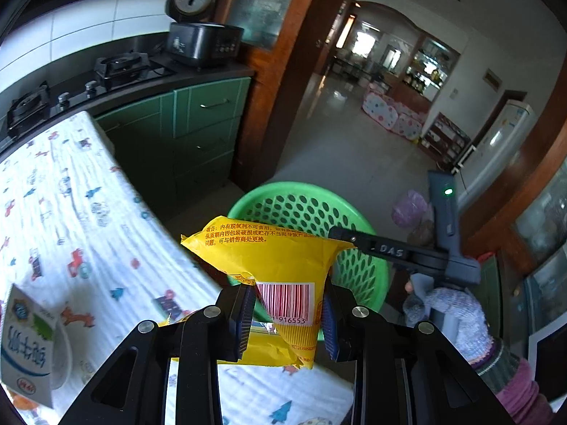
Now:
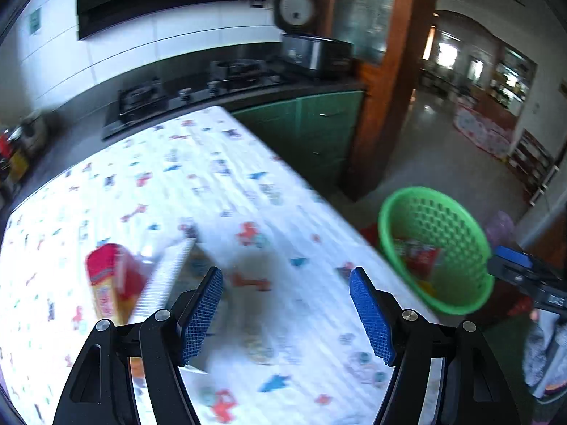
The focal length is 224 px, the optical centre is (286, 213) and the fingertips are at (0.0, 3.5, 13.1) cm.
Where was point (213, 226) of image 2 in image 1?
[51, 257]
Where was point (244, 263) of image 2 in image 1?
[73, 296]
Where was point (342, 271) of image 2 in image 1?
[161, 302]
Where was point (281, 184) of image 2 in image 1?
[111, 200]
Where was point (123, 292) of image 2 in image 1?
out of view
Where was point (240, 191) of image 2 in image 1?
[74, 214]
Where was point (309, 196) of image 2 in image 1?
[135, 212]
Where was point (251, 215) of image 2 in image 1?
[80, 241]
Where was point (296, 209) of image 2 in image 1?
[120, 229]
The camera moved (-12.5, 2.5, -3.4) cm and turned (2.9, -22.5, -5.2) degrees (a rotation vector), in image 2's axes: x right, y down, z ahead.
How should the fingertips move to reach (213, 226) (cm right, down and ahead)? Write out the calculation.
Same point in image 1: (51, 257)
Lens distortion: too large to triangulate
Estimated depth ≈ 29.2 cm
Right of the camera ≈ -9.9 cm
Down from the camera ≈ 1.9 cm
From the fingertips = (right, down, depth) - fingertips = (-9.9, 1.9, 29.2) - (0.0, 3.5, 13.1) = (-9.9, -1.6, 16.1) cm
Between the fingers? no
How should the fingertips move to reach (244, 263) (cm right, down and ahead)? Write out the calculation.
Same point in image 1: (73, 296)
Lens distortion: too large to triangulate
Estimated depth ≈ 26.1 cm
Right of the camera ≈ -5.0 cm
Down from the camera ≈ 6.1 cm
From the fingertips = (right, down, depth) - fingertips = (-5.0, 6.1, 26.1) - (0.0, 3.5, 13.1) = (-5.0, 2.6, 13.0) cm
Between the fingers? no
